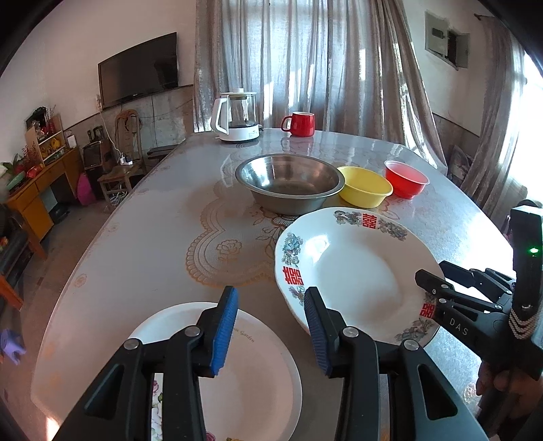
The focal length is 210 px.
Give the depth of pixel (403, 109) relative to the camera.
128.4 centimeters
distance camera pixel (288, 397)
11.8 centimeters
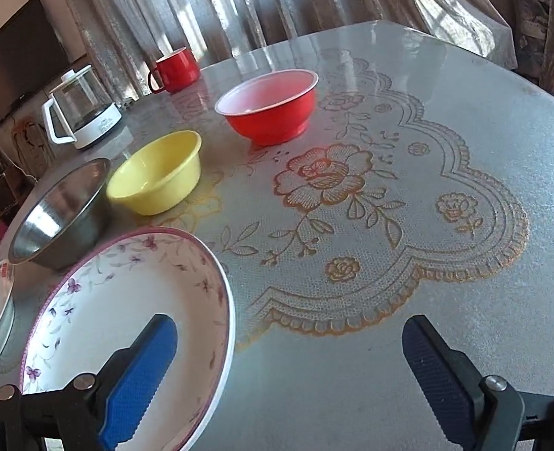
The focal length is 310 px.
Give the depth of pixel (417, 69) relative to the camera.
40.3 centimeters
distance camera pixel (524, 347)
12.6 centimeters
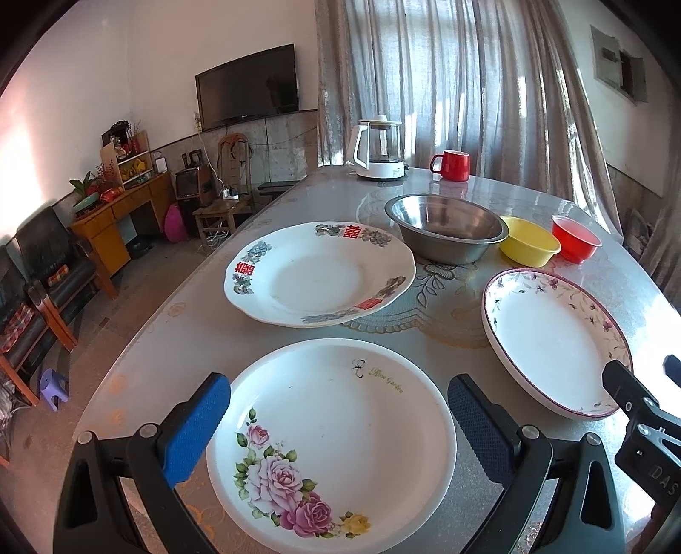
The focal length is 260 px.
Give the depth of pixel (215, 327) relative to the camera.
24.9 centimeters
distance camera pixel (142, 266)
202.1 centimeters
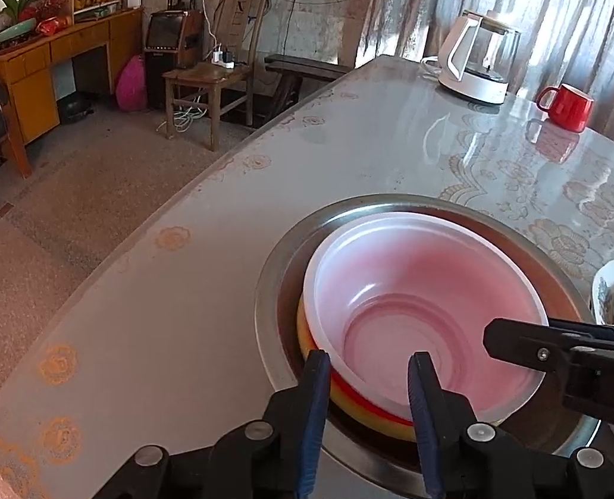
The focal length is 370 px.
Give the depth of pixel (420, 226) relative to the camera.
18.0 centimeters
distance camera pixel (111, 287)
21.3 centimeters
